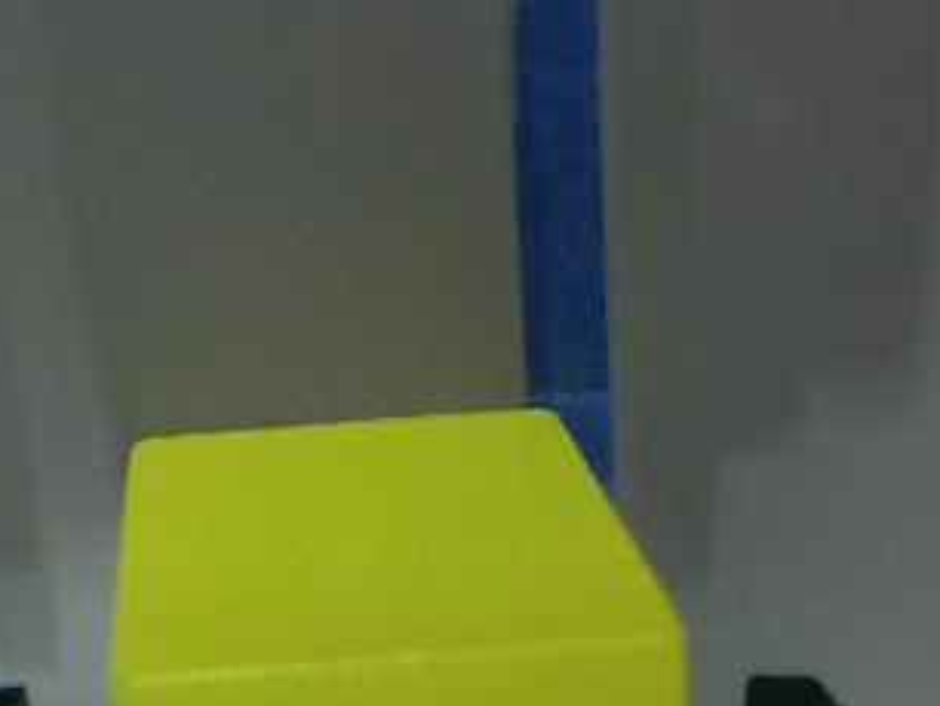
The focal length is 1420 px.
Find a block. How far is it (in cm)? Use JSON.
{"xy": [403, 664], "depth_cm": 12.2}
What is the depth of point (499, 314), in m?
0.166
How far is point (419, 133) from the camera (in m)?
0.160
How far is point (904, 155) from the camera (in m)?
0.163
